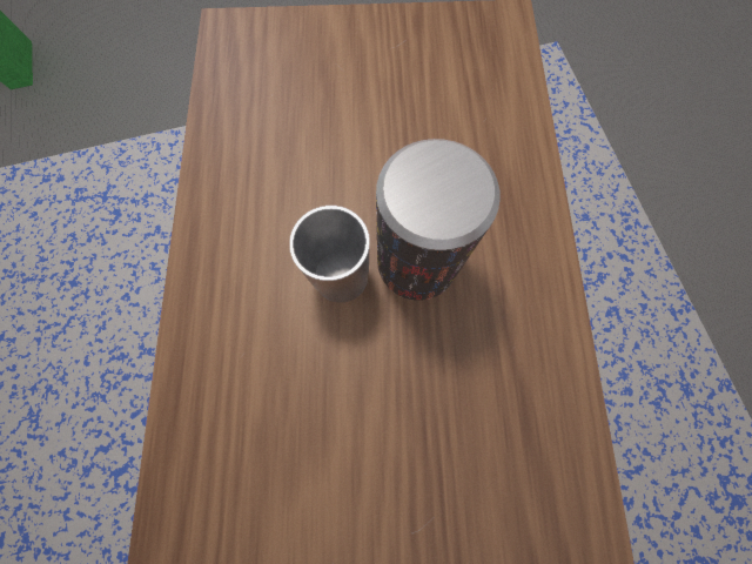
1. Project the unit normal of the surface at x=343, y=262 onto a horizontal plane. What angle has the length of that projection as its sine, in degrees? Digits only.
0
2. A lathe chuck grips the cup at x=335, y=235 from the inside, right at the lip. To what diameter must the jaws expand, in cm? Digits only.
4.7
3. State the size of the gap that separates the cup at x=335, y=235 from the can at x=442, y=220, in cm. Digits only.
0.6
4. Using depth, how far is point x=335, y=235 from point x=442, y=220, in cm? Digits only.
11.4
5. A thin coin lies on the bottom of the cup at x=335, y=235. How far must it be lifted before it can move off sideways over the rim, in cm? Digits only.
7.3
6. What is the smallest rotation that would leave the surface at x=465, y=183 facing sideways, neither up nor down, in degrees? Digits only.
90
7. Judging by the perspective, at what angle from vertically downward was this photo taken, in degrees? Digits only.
16
